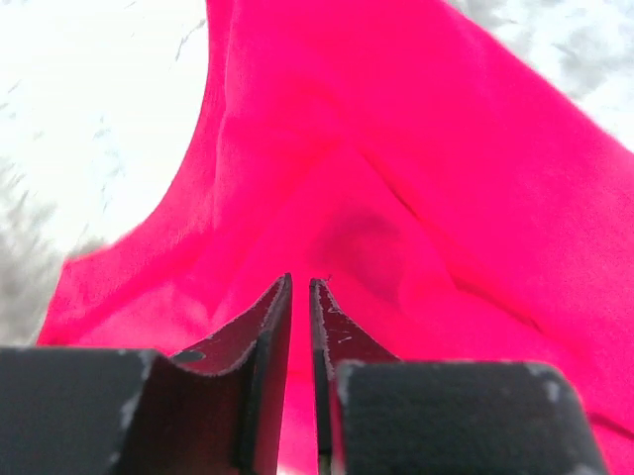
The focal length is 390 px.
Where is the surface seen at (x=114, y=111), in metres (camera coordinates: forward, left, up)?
(0.163, 0.085, 0.055)

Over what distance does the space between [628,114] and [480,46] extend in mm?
75

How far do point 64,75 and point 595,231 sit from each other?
248 millimetres

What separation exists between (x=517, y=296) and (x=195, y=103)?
6.83 inches

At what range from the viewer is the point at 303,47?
157 mm

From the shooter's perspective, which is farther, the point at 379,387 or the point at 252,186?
the point at 252,186

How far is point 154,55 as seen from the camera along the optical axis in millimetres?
158

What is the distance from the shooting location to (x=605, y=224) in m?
0.183

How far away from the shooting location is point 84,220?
0.176 metres

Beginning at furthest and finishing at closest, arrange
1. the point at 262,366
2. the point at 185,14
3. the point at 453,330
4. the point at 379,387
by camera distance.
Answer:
the point at 453,330 → the point at 185,14 → the point at 262,366 → the point at 379,387

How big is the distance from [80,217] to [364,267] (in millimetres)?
131

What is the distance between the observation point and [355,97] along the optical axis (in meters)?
0.165

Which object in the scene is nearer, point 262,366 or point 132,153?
point 262,366

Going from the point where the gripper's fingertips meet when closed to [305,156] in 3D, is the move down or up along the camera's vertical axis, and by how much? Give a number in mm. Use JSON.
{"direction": "up", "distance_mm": 53}

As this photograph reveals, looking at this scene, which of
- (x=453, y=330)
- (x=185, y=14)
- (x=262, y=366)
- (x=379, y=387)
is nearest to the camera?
(x=379, y=387)

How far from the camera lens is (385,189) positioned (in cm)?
17.2

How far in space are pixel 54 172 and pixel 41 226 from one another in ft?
0.087

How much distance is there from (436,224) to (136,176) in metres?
0.137

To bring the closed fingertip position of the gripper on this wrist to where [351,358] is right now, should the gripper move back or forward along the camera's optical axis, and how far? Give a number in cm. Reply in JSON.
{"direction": "back", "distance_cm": 7.4}

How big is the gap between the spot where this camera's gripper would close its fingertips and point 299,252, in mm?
27

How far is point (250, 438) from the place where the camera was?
0.237ft

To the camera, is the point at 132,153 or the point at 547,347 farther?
the point at 547,347

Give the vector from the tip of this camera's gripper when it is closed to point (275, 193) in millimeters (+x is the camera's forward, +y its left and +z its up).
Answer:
(19, 11, 38)

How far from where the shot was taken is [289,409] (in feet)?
0.627

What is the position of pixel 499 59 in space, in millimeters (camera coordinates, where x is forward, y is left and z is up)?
(161, -77, 76)

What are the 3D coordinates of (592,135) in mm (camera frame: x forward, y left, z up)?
(170, -123, 47)

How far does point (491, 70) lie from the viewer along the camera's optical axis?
0.532ft
